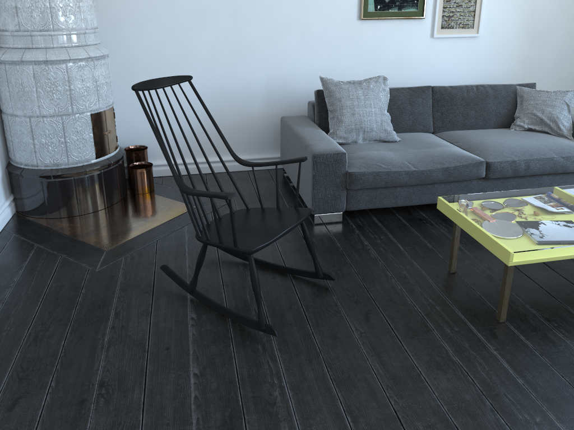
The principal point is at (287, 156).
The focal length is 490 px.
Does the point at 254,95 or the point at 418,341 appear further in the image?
the point at 254,95

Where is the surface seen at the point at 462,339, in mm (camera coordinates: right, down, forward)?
(743, 779, 2094)

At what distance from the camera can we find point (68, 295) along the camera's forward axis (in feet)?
7.87

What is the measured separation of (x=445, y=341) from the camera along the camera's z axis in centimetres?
208

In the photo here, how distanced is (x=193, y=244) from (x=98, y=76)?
1276 mm

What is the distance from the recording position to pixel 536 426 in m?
1.67

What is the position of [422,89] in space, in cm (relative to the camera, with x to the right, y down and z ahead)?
(106, -52, 387)

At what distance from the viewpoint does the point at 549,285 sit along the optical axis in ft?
8.15

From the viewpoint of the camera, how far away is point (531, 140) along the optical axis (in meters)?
3.60

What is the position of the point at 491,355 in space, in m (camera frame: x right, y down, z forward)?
(0.83, 0.81, 2.00)

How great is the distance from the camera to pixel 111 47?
3.65 metres

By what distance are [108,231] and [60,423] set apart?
1.48 m

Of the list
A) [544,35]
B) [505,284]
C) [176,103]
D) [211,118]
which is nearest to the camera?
[505,284]

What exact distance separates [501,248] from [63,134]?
2.59 m

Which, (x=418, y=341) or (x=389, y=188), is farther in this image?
(x=389, y=188)

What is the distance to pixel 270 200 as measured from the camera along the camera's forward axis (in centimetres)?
354

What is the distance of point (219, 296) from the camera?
94.3 inches

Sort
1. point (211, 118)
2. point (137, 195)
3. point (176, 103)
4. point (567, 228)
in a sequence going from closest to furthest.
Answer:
1. point (211, 118)
2. point (137, 195)
3. point (176, 103)
4. point (567, 228)

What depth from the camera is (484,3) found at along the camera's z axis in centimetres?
412

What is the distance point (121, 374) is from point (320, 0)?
299 cm

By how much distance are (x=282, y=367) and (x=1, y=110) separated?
2.46 m

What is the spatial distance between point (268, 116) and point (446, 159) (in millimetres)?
1491

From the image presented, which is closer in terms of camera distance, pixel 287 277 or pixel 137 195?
pixel 287 277
